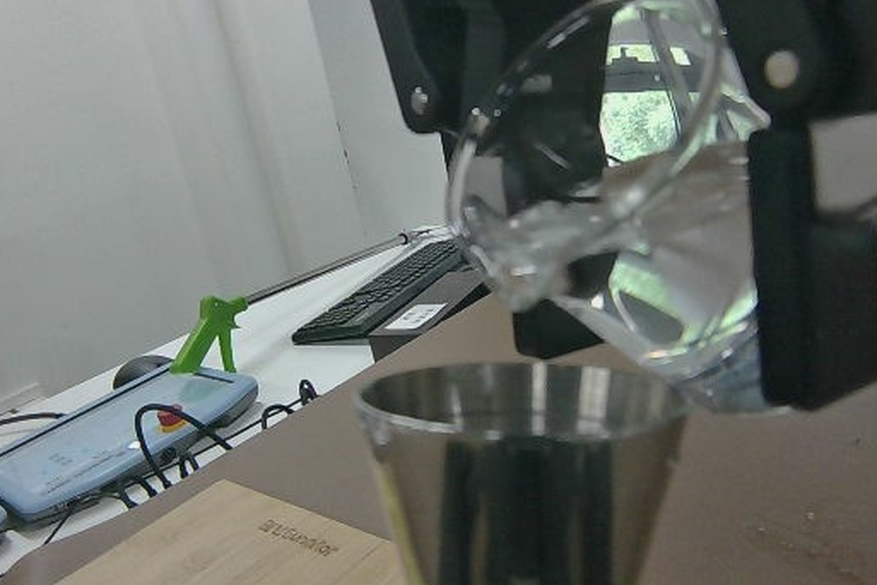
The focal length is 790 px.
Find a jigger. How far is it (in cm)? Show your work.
Pixel: (522, 474)
Opposite edges: (385, 508), (657, 508)
Span in the image = 657 − 385 = 272 px
Physical span ≈ 3.7 cm
Depth = focal length × physical span / span in the image = 790 × 3.7 / 272 = 10.7 cm
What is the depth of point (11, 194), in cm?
236.6
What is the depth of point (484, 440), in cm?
9.8
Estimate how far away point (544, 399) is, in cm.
14.6
